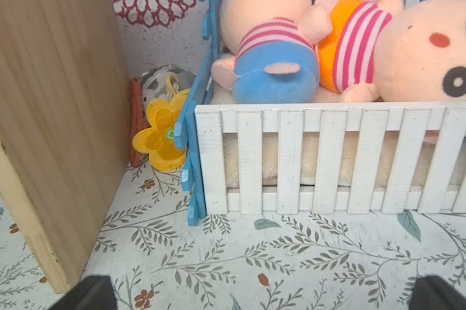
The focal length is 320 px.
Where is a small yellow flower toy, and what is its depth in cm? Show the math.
Pixel: (152, 140)
Endpoints: (159, 170), (160, 99)
Size in the image = √((160 − 159)² + (170 − 99)²) = 71 px
Actual size ≈ 7.1 cm
Depth = focal length × actual size / size in the image = 320 × 7.1 / 71 = 32.0 cm
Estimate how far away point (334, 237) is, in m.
0.268
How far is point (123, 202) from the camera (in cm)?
30.4
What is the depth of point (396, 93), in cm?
27.3
